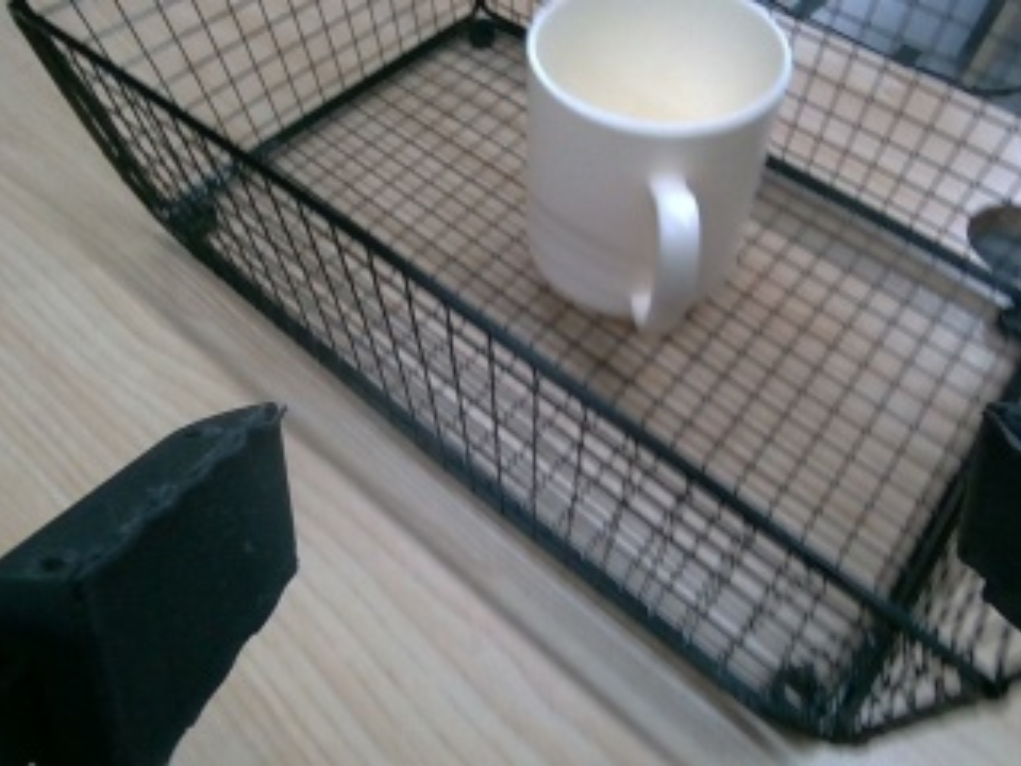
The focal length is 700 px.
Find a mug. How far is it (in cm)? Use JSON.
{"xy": [658, 71], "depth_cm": 25.9}
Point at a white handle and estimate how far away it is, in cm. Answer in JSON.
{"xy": [665, 298], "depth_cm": 20.9}
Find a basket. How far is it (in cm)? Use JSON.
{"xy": [725, 458], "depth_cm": 24.4}
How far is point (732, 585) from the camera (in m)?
0.220
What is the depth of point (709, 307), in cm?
27.9
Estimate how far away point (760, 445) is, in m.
0.248
